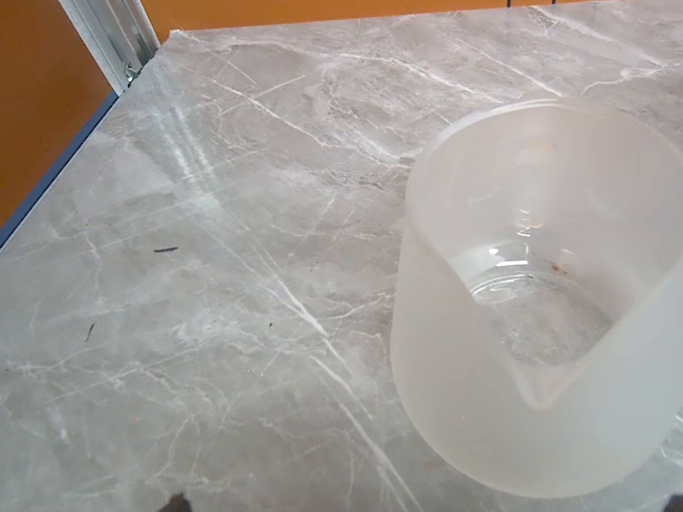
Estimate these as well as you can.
Input: How much distance separates the camera from the translucent jug located at [547, 309]? A rough figure will do. Say it as you would aloud.
Output: nineteen centimetres
Input: Find the distance between point [370, 331] and the camera. A rough figure will do. Say it as you would aloud.
Output: twenty centimetres
Input: What depth would a depth sensor at the camera report for point [218, 5]? A rough figure will do. Say it as you would aloud.
Output: forty-four centimetres
